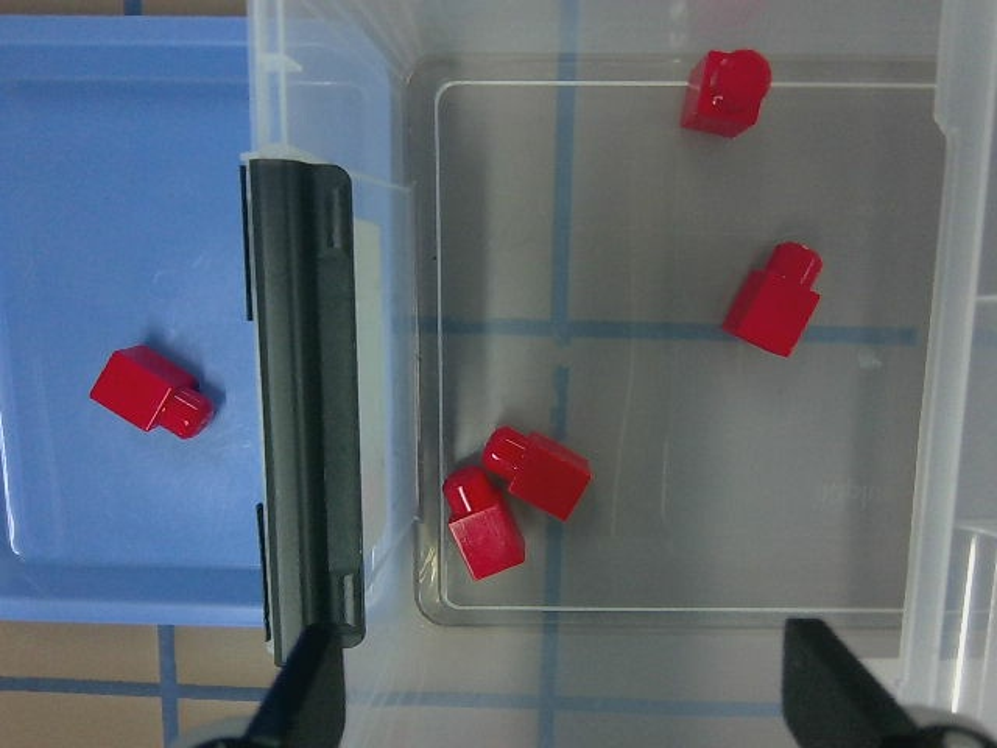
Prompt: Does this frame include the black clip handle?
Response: yes

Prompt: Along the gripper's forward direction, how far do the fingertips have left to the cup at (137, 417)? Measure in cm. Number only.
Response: cup not visible

